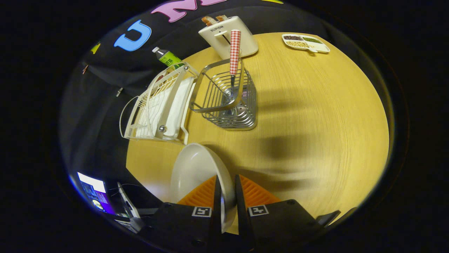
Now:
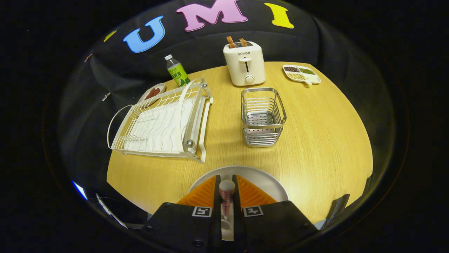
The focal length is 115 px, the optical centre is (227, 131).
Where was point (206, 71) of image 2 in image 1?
[202, 52]
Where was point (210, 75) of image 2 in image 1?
[206, 55]
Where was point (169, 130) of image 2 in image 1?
hidden
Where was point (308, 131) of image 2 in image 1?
[307, 111]
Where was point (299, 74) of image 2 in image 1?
[301, 42]
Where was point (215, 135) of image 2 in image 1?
[198, 116]
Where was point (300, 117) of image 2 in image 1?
[297, 91]
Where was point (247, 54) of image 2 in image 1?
[221, 28]
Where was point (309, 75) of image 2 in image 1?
[314, 43]
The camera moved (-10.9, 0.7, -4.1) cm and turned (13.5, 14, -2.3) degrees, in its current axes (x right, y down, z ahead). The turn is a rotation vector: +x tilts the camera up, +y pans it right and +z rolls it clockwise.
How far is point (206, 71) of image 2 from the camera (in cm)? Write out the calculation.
Same point in image 1: (202, 52)
Lens distortion: too large to triangulate
Estimated depth ≈ 54.9 cm
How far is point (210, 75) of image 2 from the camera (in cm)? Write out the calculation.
Same point in image 1: (206, 55)
Lens distortion: too large to triangulate
Estimated depth ≈ 50.4 cm
